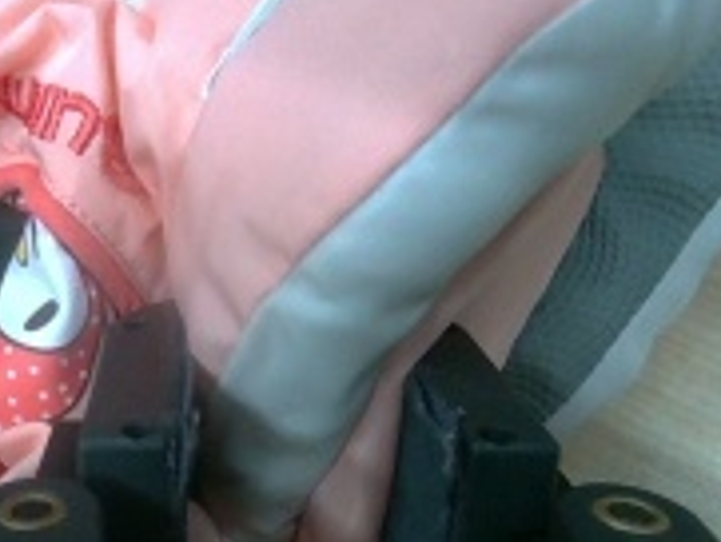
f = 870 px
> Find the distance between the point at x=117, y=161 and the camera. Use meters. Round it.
The depth is 0.10 meters.
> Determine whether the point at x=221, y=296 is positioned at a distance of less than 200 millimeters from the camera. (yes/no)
yes
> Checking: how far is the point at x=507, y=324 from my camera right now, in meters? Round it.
Looks like 0.10 meters.
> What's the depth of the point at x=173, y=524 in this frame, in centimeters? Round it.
It's roughly 7 centimeters from the lens.
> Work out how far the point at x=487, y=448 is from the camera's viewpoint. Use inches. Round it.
I'd estimate 3 inches.
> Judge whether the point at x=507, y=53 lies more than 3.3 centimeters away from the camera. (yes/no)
yes
